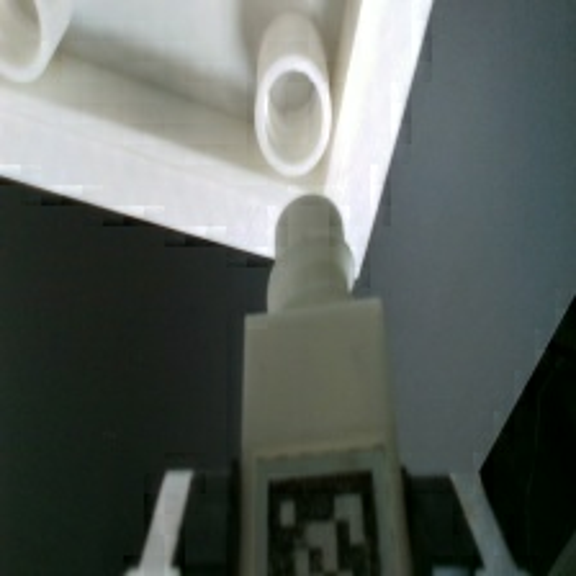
Given the panel at [155, 142] and the spot at pixel [402, 309], the farther one from the lens is the spot at pixel [402, 309].
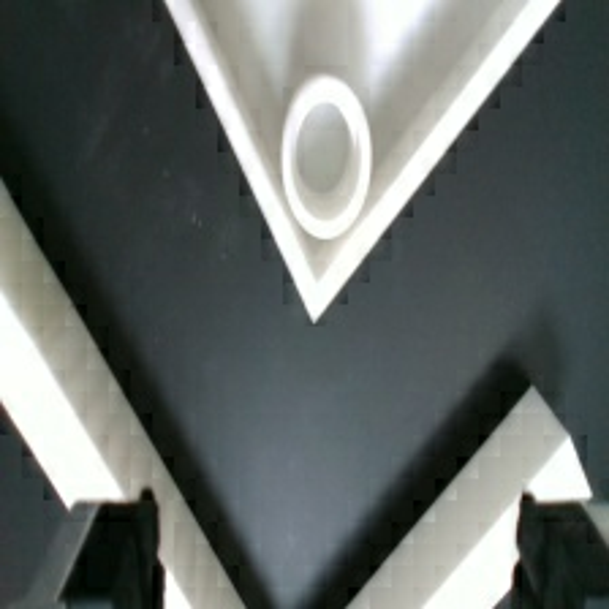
Given the spot at pixel [120, 387] and the spot at pixel [305, 85], the farther one from the lens is the spot at pixel [120, 387].
